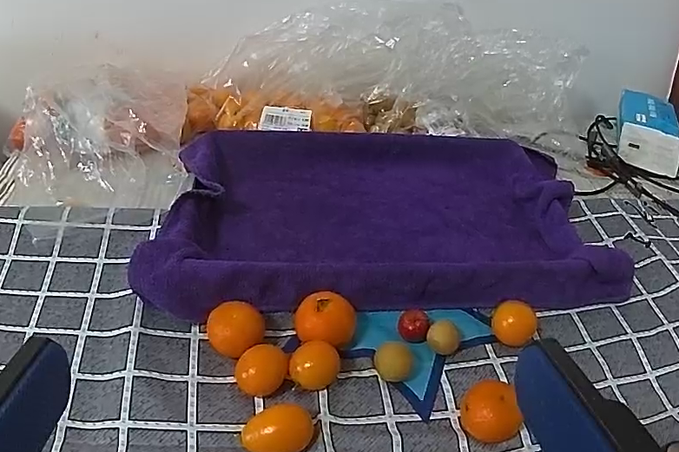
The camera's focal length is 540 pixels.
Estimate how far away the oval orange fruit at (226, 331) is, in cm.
36.9
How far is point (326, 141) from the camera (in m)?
0.544
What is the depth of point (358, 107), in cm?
61.9
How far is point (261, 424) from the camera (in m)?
0.284
